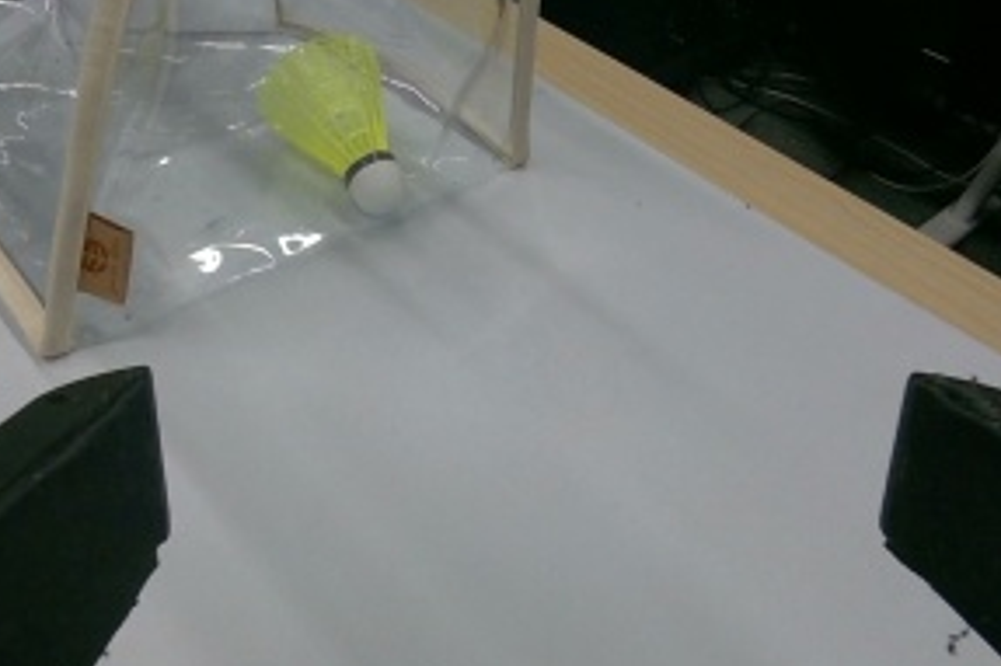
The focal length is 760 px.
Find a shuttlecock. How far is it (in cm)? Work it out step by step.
Position in the image: (319, 95)
Edges: (314, 158), (383, 89)
Span in pixels = √((383 − 314)² + (158 − 89)²) = 98 px
Real span ≈ 4.7 cm
Depth = focal length × real span / span in pixels = 760 × 4.7 / 98 = 36.4 cm
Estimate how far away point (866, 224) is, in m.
0.429
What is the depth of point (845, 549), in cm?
26.2
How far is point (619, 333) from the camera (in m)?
0.322
